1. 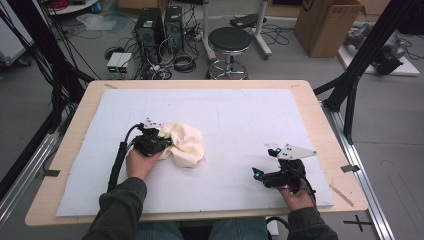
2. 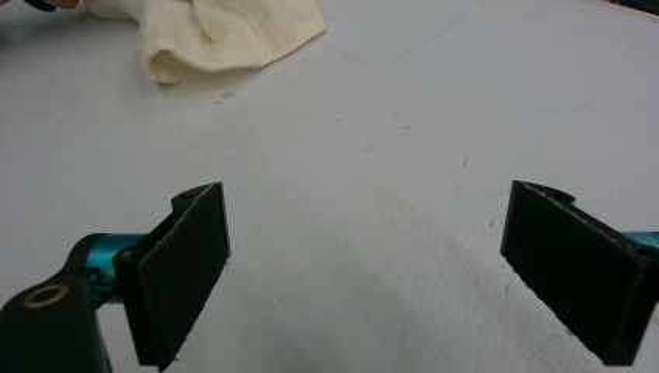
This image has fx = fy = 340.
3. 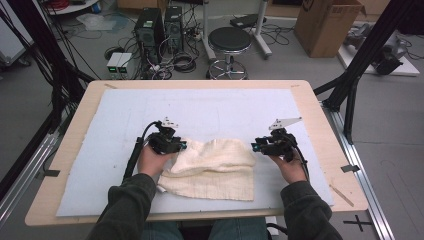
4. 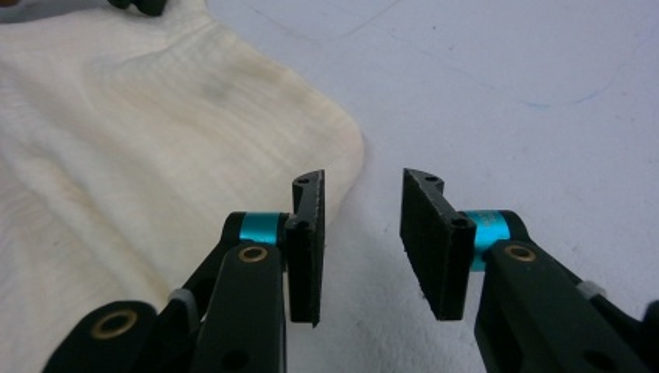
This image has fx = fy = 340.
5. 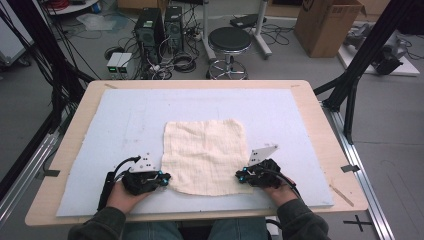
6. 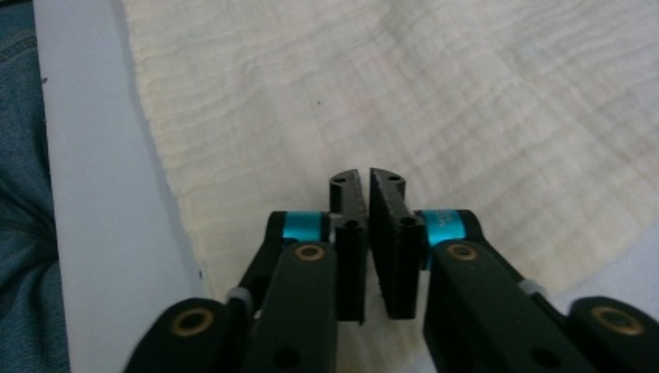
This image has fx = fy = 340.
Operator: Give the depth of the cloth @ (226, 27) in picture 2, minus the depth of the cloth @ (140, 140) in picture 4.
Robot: 6.4 centimeters
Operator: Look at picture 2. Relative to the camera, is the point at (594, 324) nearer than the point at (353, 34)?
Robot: yes
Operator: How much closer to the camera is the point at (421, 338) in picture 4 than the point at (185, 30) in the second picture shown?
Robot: 13.4 centimeters
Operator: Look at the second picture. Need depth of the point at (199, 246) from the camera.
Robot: ~8.3 centimeters
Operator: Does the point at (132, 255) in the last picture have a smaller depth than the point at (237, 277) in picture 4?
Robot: no
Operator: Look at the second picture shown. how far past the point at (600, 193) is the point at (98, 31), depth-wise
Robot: ~12.1 centimeters
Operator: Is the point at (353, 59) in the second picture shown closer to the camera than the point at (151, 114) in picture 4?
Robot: no
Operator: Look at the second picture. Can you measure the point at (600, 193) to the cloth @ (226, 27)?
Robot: ~26.6 centimeters
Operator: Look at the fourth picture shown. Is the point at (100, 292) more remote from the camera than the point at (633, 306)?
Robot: yes
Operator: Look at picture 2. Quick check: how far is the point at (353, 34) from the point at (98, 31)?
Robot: ~22.9 centimeters
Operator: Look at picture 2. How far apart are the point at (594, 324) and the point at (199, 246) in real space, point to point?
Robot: ~8.9 centimeters
